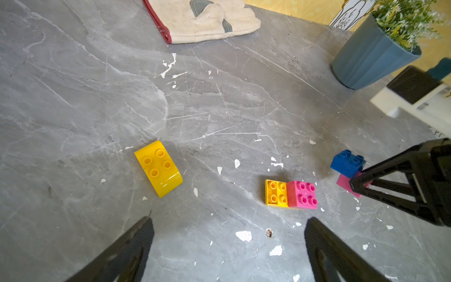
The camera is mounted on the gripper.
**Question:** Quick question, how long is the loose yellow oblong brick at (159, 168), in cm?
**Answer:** 6.0 cm.

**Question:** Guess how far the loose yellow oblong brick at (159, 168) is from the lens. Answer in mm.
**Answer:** 187 mm.

